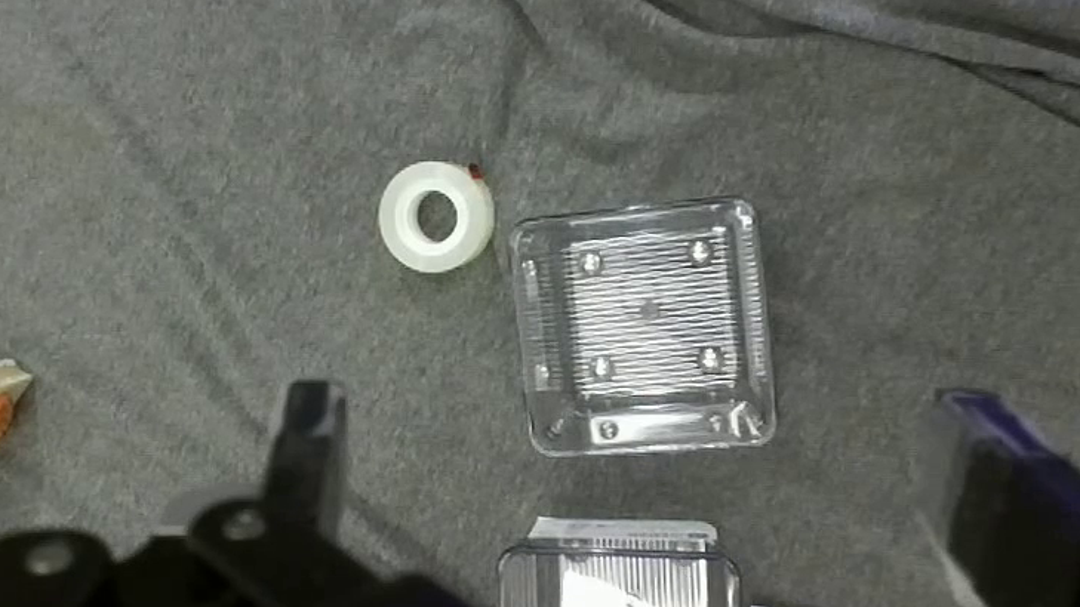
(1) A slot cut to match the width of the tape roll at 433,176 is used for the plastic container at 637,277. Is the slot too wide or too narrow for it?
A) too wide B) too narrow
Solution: B
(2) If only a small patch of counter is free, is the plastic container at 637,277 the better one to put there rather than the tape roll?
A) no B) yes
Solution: A
